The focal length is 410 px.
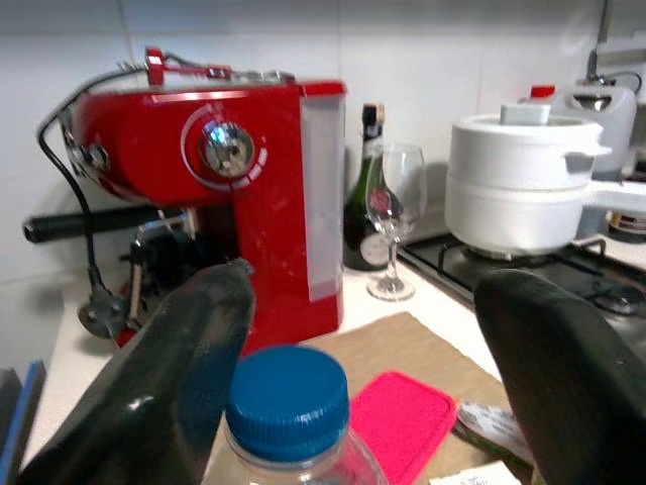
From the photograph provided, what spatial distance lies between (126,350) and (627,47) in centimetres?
103.3

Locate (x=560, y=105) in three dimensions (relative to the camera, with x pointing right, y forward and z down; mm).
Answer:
(415, 722, -243)

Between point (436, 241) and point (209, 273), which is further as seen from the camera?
point (436, 241)

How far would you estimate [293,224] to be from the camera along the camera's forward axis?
410 millimetres

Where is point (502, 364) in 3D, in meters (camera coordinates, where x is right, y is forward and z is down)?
(0.038, 0.088, 0.026)

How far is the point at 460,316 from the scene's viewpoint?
1.663 feet

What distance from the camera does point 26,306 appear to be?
52.5 centimetres

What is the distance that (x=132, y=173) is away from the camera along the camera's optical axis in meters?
0.330

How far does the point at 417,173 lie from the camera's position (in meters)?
0.502

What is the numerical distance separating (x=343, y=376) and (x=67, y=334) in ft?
1.598

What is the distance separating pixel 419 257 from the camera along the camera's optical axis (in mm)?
634

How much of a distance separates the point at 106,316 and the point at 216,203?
0.156 m

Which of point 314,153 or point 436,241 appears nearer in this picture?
point 314,153

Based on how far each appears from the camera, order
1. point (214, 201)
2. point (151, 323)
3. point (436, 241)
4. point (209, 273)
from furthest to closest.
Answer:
point (436, 241), point (214, 201), point (209, 273), point (151, 323)

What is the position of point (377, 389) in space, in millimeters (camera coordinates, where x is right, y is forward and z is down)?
(39, 308, 109)

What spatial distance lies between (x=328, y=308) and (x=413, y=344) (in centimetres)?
10.1

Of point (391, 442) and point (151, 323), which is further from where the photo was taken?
point (391, 442)

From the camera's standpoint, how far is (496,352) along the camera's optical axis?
0.299 ft

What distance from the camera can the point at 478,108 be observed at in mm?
762

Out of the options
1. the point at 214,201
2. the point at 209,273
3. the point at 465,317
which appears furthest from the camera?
the point at 465,317

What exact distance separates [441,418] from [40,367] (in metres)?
0.532

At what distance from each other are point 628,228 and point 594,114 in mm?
203

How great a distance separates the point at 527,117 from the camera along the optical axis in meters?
0.554
